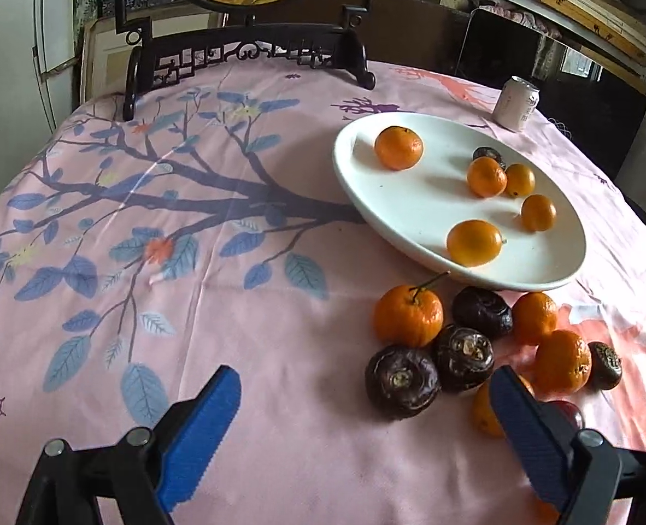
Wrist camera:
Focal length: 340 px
Question: How much further from the lens than the spot at (193, 276) is the spot at (445, 216)?
Answer: 6.3 cm more distance.

Question: How far is the spot at (176, 413) from me, looking through this camera?
Answer: It's about 8.5 cm away.

Question: Depth of the spot at (250, 354) from the viewer?
Answer: Looks like 18.5 cm.

Question: How far into the scene is the spot at (115, 429), counting from the camera?
Answer: The camera is 14.2 cm from the spot at (115, 429).

Question: What is the distance between the camera and the spot at (625, 423)?
Answer: Somewhere near 15.7 cm.

Question: What depth does the camera see the spot at (424, 443) at?
Answer: 15.7 cm.

Question: From the spot at (250, 354), how far is the spot at (193, 276)?
Answer: Just about 7.1 cm.

